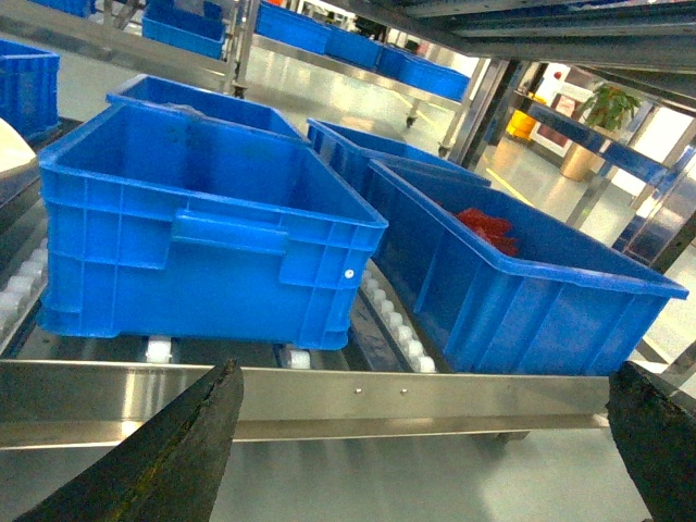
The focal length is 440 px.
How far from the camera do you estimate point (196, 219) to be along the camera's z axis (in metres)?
0.375

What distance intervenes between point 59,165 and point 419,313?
0.486 meters

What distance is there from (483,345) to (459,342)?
30mm

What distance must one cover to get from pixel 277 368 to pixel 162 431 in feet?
1.374

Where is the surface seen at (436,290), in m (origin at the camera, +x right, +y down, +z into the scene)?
(0.114, 0.030, 0.630)

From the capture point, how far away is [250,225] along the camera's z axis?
395mm

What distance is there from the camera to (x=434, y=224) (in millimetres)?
634

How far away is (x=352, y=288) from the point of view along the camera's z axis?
50.1 cm

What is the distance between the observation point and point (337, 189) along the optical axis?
23.33 inches

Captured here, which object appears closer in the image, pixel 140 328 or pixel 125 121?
pixel 140 328

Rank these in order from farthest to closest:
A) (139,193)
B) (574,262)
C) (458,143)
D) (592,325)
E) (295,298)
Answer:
(458,143), (574,262), (592,325), (295,298), (139,193)

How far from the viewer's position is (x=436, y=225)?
63.0 cm

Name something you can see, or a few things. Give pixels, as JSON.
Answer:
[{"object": "shelf rail", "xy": [370, 397]}]

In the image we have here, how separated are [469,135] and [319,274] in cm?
94.9

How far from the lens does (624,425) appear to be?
0.297 ft

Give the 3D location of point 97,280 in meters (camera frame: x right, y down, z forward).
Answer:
(-0.244, 0.009, 0.404)

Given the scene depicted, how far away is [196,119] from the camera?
2.506 ft

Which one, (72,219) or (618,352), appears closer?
(72,219)
